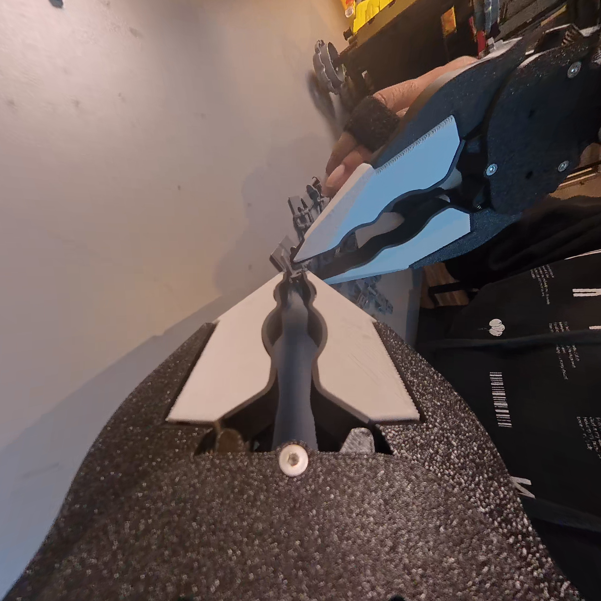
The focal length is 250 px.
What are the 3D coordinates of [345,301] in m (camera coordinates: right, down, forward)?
(0.020, 0.000, 0.109)

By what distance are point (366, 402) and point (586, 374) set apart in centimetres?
26.5

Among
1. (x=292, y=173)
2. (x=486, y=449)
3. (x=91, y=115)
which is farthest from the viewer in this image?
(x=292, y=173)

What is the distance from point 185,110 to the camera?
0.13 meters

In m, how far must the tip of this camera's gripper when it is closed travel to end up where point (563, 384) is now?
0.25

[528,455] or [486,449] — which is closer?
[486,449]

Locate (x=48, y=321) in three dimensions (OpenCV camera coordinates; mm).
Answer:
(-85, 7, 85)

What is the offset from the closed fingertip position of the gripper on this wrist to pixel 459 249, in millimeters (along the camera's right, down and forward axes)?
(100, -18, 6)

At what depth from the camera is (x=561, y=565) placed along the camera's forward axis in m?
0.17

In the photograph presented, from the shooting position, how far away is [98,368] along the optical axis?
9.3cm

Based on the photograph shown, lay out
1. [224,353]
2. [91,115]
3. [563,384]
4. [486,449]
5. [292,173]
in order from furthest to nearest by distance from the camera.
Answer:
1. [563,384]
2. [292,173]
3. [91,115]
4. [224,353]
5. [486,449]

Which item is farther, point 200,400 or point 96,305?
point 96,305

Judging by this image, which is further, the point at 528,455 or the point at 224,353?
the point at 528,455

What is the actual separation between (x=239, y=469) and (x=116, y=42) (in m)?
0.18

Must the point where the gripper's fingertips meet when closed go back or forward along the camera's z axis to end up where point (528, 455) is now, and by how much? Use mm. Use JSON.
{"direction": "forward", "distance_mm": 57}

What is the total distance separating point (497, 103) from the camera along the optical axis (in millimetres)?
112

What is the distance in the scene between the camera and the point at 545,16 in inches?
125.96

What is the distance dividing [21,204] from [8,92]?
0.04 meters

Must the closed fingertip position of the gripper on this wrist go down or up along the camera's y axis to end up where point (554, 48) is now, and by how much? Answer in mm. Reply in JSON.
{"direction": "up", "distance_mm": 94}

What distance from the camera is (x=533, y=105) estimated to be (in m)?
0.12

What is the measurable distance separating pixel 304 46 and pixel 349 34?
61 millimetres

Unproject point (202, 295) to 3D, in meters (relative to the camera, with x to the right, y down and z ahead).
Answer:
(-0.049, -0.003, 0.126)

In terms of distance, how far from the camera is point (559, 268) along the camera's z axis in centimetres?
28.1

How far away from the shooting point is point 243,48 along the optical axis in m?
0.17

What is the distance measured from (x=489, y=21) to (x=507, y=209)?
7.09 inches

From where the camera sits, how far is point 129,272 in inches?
4.12

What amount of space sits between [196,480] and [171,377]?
0.03 meters
